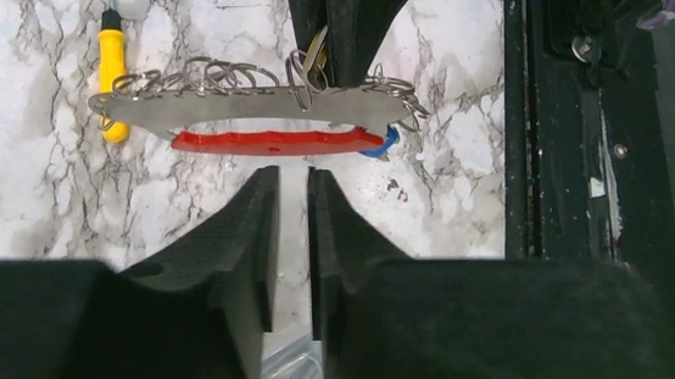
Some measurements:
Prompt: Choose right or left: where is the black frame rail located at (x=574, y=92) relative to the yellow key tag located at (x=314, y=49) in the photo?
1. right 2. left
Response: 1. right

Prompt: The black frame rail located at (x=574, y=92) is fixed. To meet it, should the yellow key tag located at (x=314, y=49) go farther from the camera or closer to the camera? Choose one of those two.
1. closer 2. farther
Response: 2. farther

